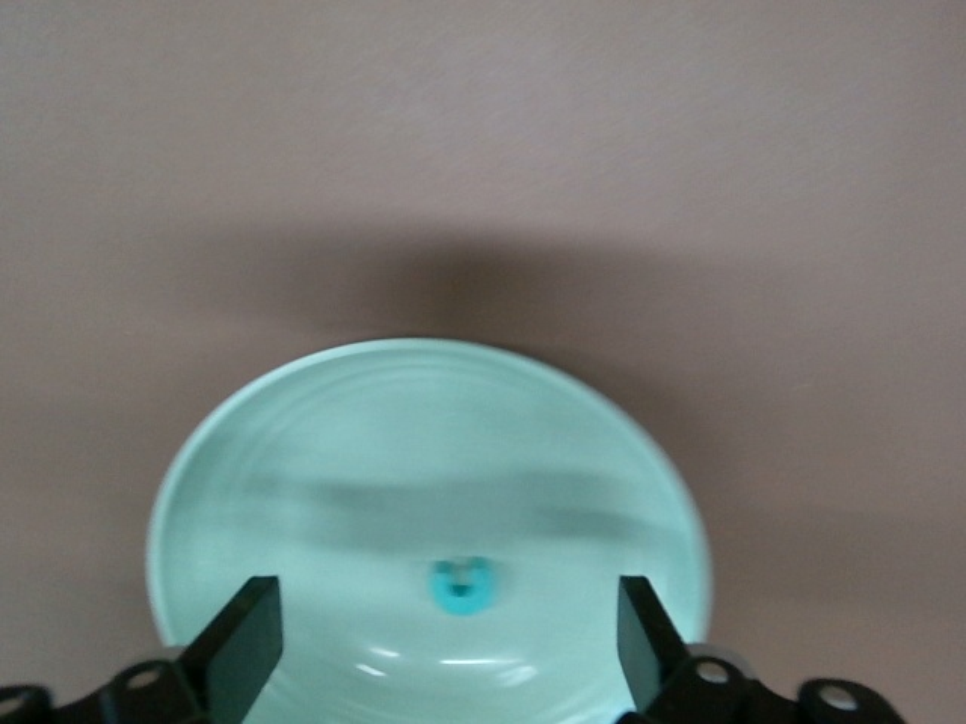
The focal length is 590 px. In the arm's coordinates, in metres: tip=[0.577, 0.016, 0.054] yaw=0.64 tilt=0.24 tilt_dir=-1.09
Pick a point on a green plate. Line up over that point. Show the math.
Green plate: at (447, 501)
Going straight down, the gripper lands at: (465, 489)
Gap right in the picture ≈ -0.007 m
Gap up in the picture ≈ -0.005 m
Picture right, in the arm's axes = (cos(yaw), sin(yaw)) = (cos(0.64), sin(0.64)) = (0.802, 0.597)
Picture up, in the arm's axes = (-sin(yaw), cos(yaw)) = (-0.597, 0.802)
Move = gap right * picture right + gap up * picture up = -0.007 * (0.802, 0.597) + (-0.005) * (-0.597, 0.802) = (-0.003, -0.008) m
New position = tip + move = (0.577, 0.016) + (-0.003, -0.008) = (0.574, 0.008) m
Distance to move = sqrt((-0.003)^2 + (-0.008)^2) = 0.009 m
Lined up before moving (within 0.02 m)? 0.009 < 0.02, so yes
